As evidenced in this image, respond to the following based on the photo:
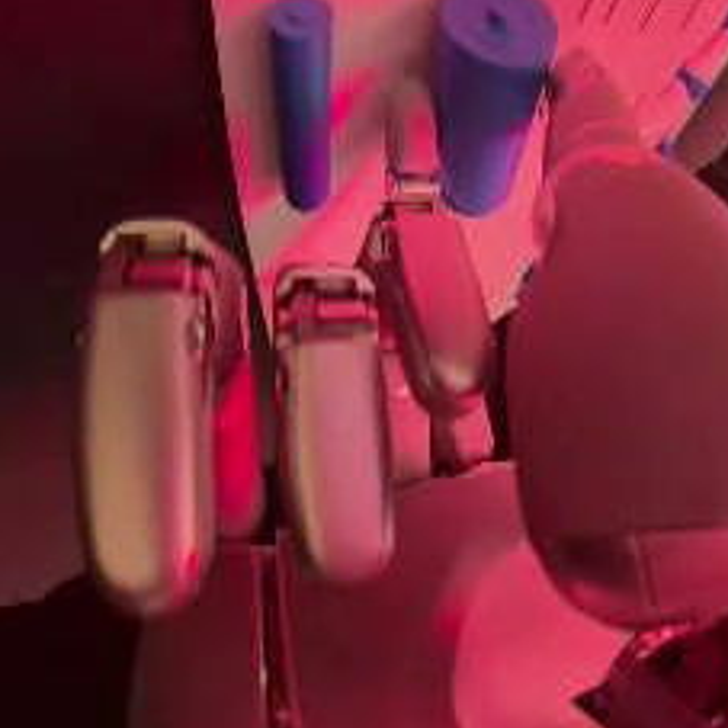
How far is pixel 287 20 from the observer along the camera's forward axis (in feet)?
0.260

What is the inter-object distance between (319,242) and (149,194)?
0.064 metres

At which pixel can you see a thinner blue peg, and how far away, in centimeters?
(303,91), 9.0 centimeters

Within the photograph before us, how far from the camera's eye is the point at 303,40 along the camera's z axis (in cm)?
7.9

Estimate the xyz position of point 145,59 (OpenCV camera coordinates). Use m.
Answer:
(-0.052, -0.049, 0.081)

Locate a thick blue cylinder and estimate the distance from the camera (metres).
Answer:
(489,84), 0.093 metres

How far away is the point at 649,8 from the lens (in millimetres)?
106

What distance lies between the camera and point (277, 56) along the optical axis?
0.277 ft

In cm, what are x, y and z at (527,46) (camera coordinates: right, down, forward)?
(3.9, -6.3, 8.8)

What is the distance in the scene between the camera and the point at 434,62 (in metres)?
0.113

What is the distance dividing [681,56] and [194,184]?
249 millimetres

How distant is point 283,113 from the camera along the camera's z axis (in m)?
0.097

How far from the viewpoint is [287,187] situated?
0.119 metres

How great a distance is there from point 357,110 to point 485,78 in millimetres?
41

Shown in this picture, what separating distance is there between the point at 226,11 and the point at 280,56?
1.5 centimetres

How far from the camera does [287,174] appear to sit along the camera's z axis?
115mm
